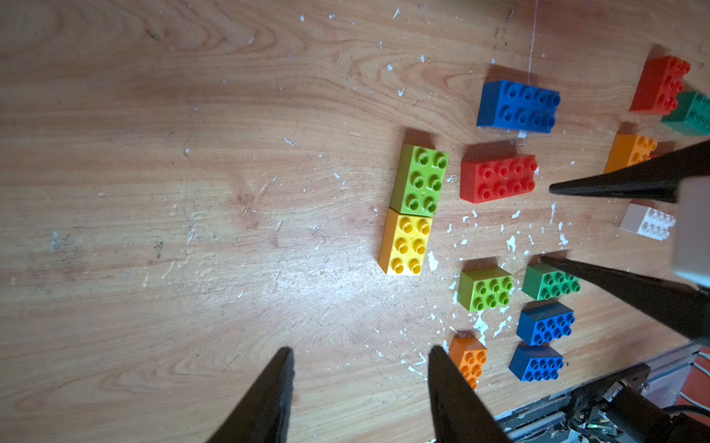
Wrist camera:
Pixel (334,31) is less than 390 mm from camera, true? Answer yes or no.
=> yes
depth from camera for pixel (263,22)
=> 152 mm
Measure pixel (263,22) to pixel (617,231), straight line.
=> 455 mm
